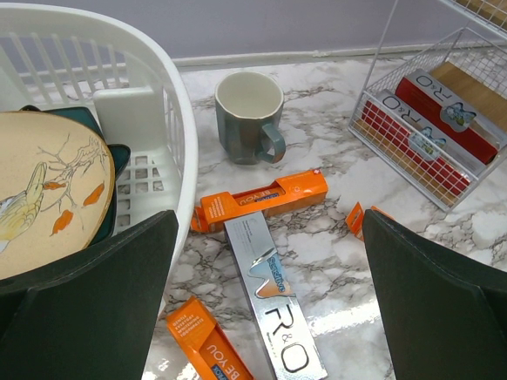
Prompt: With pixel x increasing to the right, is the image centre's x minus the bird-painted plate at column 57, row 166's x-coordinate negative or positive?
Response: positive

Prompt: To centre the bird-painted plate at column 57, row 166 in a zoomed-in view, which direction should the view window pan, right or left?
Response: left

